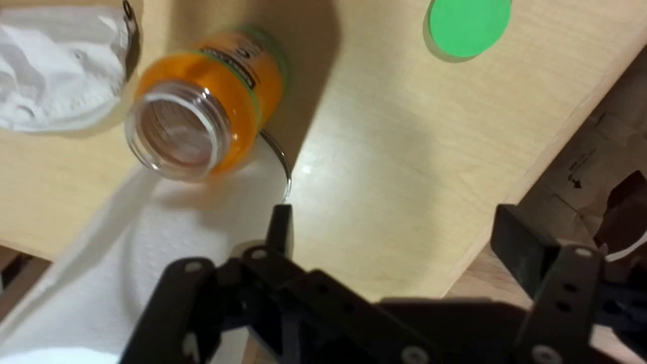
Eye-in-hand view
Query: Compute the depth of the bottle at pixel <252, 76> in camera coordinates. Answer in inches. Answer in JSON.
Result: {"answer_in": 11.0}
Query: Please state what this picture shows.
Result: The picture shows a tabletop with an open orange bottle, a round green object and white items, viewed from above a black gripper.
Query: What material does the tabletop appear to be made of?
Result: The tabletop appears to be made of light-coloured wood or a wood-effect laminate.
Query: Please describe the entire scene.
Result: A light wood-coloured table holds an orange bottle lying open towards the camera, with a white cloth-like item beneath it and a white pouch-like item to its left. A flat, round green object rests near the top of the table. Black gripper parts occupy the lower portion of the view, and a cluttered area lies beyond the table's edge on the right.
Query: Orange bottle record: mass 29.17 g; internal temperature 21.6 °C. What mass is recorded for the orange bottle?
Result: The recorded mass of the orange bottle is 29.17 g.
